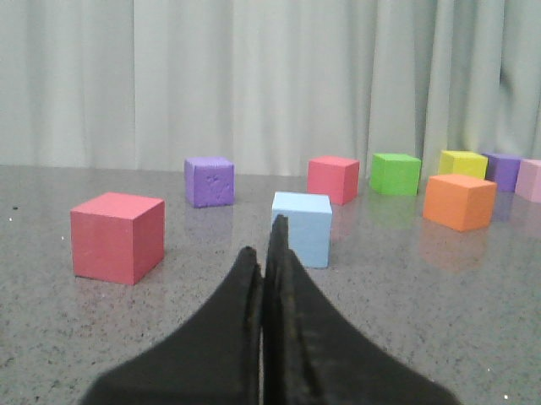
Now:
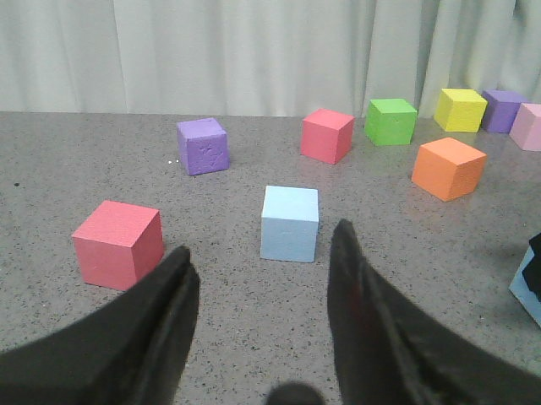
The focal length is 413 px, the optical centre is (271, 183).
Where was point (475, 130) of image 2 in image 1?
hidden
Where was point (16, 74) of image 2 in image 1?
[33, 129]
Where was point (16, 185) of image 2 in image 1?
[15, 208]
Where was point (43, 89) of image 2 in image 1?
[56, 143]
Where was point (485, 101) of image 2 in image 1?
[486, 158]
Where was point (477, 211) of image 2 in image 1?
[496, 239]
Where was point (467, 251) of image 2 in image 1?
[494, 265]
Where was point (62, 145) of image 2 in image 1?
[67, 186]
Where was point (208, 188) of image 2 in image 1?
[213, 216]
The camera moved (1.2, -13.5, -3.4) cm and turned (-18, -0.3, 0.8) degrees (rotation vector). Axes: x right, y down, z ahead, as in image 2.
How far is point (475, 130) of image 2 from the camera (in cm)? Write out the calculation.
Match in image 1: hidden, so can't triangulate
Depth by eye ≈ 75.2 cm
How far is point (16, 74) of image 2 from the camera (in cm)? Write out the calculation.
Match in image 1: (33, 129)
Lens distortion: small
Corrected for the turn = (33, 129) rotated by (18, 0.3, -0.8) degrees = (11, -9)
Shift in y = -9 - 74 = -83 px
Pixels from centre = -9 - 183 = -192 px
Depth = (focal length * move down - pixels from centre * move ahead) / shift = (413 * (-13.5) - (-192) * (-3.4)) / (-83) = (-5575.5 - 652.8) / (-83) = -6228.3 / (-83) = 75.0 cm
